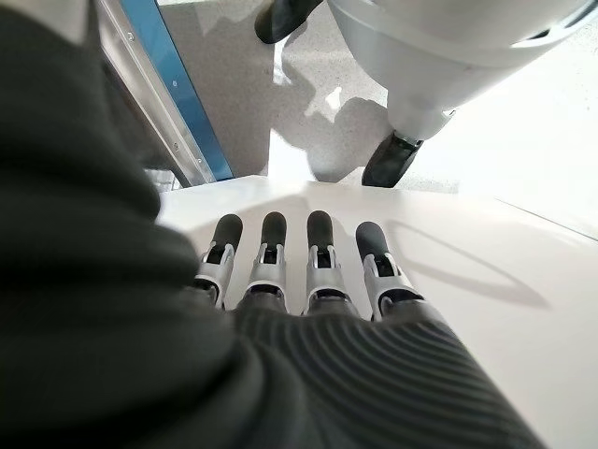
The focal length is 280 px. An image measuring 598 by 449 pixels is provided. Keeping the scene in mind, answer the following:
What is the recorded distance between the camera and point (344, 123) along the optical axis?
1.822 feet

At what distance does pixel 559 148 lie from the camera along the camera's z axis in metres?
0.49

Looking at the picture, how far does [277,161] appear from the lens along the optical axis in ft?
2.04

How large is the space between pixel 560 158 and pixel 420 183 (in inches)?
9.08

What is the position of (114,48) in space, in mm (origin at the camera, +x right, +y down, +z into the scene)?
(-169, -187, 288)

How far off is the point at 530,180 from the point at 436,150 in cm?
17.4

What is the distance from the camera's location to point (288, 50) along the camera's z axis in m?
0.54

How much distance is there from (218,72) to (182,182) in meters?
0.30

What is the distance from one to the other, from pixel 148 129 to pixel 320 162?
0.35 meters

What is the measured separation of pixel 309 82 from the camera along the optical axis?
54.9 cm

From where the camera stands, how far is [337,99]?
1.784 feet

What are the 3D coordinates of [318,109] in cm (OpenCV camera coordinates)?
(8.5, -23.7, 56.0)

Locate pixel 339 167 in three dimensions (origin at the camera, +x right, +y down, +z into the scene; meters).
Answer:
(0.135, -0.125, 0.586)

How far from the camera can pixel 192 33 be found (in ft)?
1.91

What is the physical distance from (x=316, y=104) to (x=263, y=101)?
114 millimetres

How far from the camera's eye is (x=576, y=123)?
0.47 meters

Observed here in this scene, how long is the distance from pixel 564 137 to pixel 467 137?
0.505 feet

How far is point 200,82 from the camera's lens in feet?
2.01
